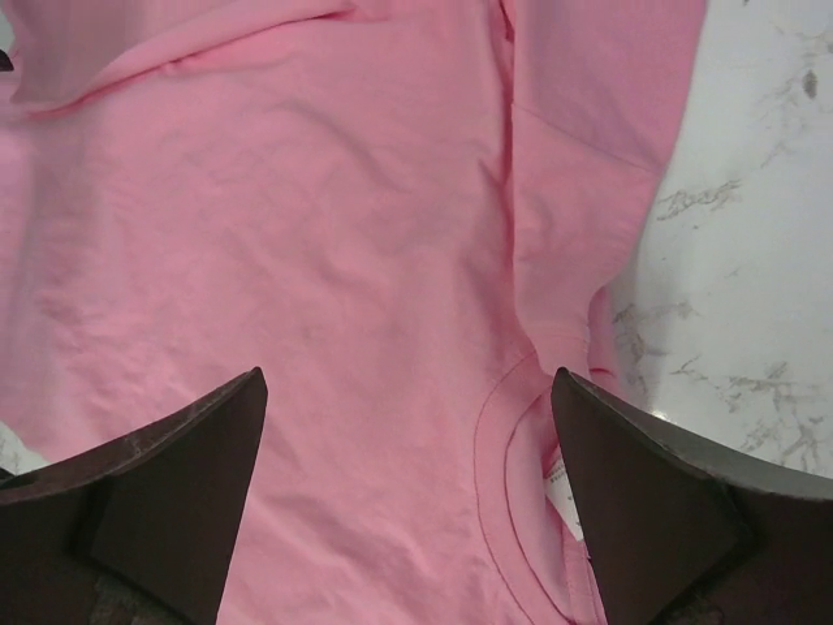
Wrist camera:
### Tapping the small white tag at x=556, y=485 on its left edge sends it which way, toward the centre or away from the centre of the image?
Away from the centre.

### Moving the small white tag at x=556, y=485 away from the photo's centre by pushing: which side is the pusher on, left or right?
Left.

